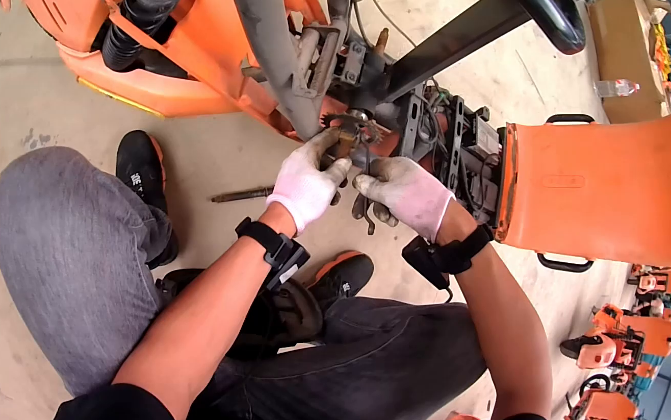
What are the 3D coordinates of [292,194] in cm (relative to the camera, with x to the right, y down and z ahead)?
(-4.6, -1.7, 33.7)

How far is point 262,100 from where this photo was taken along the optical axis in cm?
37.2

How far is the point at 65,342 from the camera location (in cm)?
14.8

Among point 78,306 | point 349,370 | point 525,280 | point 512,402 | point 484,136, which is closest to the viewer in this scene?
point 78,306

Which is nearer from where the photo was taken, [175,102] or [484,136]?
[175,102]

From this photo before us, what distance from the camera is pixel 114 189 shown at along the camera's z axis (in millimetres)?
213

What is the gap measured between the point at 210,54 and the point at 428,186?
10.43 inches

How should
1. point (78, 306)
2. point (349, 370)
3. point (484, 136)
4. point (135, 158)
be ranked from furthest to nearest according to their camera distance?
point (484, 136), point (135, 158), point (349, 370), point (78, 306)

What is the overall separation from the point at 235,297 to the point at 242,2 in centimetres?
25.4

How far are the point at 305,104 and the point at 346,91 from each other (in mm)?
119

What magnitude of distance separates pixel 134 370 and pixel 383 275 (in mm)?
635

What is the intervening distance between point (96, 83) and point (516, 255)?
4.062 feet

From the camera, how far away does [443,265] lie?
0.336 m

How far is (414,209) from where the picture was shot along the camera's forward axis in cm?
31.4

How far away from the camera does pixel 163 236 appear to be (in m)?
0.440

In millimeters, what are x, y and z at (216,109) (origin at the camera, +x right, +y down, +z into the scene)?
(-134, -114, 327)

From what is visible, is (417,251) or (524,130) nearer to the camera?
(417,251)

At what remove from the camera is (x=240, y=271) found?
29.5cm

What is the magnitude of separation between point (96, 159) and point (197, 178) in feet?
0.695

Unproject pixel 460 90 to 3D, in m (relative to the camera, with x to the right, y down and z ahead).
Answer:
(0.348, -0.322, 0.773)

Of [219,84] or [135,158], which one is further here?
[135,158]

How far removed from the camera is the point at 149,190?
462 millimetres

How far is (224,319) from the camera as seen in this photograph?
0.906 feet
